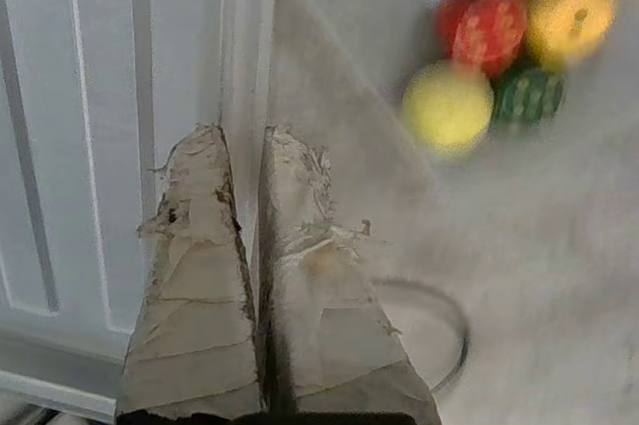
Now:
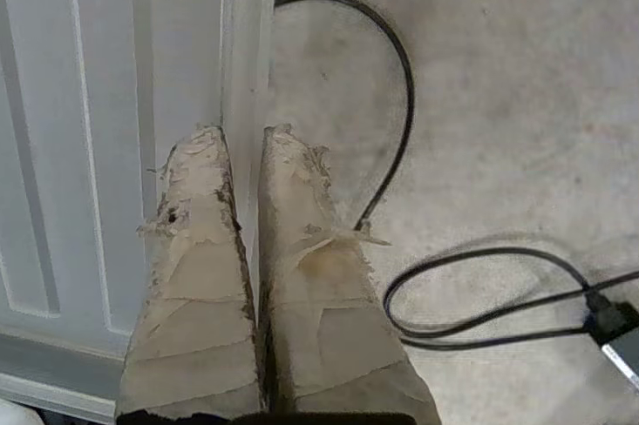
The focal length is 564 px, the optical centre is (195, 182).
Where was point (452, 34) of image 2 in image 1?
[556, 168]
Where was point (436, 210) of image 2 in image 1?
[484, 295]
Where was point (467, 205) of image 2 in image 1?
[510, 297]
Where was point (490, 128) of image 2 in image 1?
[553, 244]
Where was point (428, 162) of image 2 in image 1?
[494, 259]
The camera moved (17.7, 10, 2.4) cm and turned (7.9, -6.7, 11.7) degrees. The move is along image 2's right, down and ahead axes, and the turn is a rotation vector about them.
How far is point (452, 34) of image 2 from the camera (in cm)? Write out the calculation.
In image 1: (556, 168)
Lens distortion: small
With the camera's turn undone = (556, 168) rotated by (-7.9, 6.7, -11.7) degrees = (652, 161)
Parallax in x = 652 - 452 = 200 px
Pixels from centre = 652 - 195 = 457 px
Depth = (focal length · move right - pixels from centre · move ahead) / parallax = (564 · 17.7 - 457 · 2.4) / 200 = (9982.8 - 1096.8) / 200 = 8886 / 200 = 44.4 cm
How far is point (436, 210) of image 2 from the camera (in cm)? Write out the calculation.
In image 1: (484, 295)
Lens distortion: small
With the camera's turn undone = (484, 295) rotated by (-7.9, 6.7, -11.7) degrees = (612, 314)
Parallax in x = 612 - 436 = 176 px
Pixels from centre = 612 - 195 = 417 px
Depth = (focal length · move right - pixels from centre · move ahead) / parallax = (564 · 17.7 - 417 · 2.4) / 176 = (9982.8 - 1000.8) / 176 = 8982 / 176 = 51.0 cm
